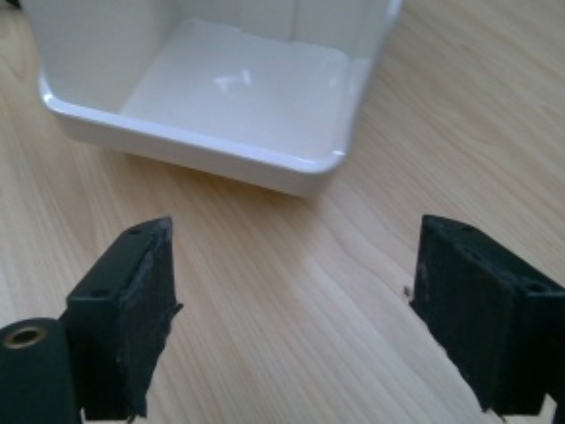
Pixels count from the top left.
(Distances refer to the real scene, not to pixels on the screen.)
1. Checking: how far is the point at (198, 119) from the point at (91, 374)?
20.4 centimeters
2. Checking: how far is the point at (118, 210) from the point at (57, 361)?
16.3 centimeters
3. Checking: how far is the point at (370, 210) from the point at (401, 167)?
3.9 centimeters
4. At what distance from the camera does the point at (118, 210) appear?
21.2 centimeters
5. Pick the farther one: the point at (198, 119) or the point at (91, 374).
the point at (198, 119)
6. Are the camera and the point at (370, 210) more than 9 centimeters apart? Answer yes or no.
yes
